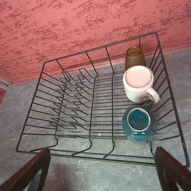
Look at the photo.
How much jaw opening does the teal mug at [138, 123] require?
Around 6.7 centimetres across.
